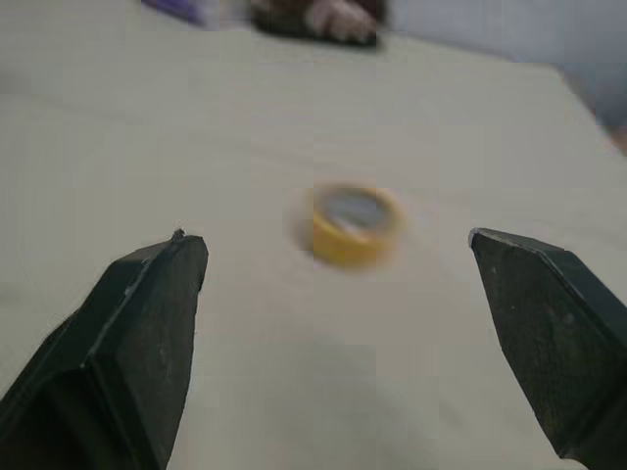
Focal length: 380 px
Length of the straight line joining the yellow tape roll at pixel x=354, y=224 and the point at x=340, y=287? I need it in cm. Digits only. 3.5
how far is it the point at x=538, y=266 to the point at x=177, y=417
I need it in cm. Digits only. 7.5
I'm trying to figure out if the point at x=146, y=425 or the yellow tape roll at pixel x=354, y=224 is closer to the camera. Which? point at x=146, y=425
